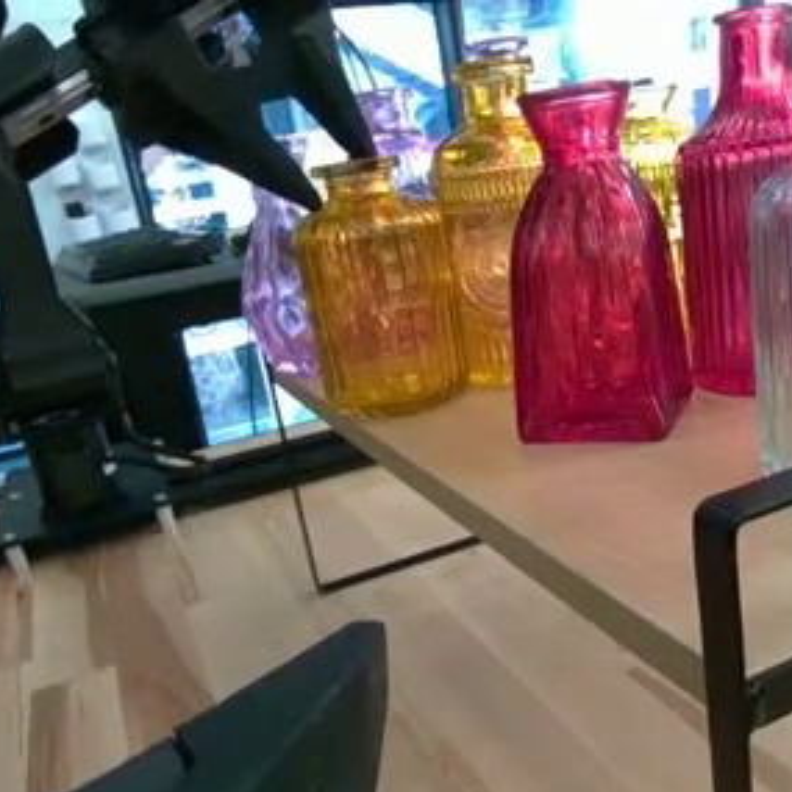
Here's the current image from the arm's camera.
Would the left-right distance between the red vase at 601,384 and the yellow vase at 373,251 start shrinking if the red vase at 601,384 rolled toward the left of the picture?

yes

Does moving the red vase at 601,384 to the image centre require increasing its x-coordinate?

no

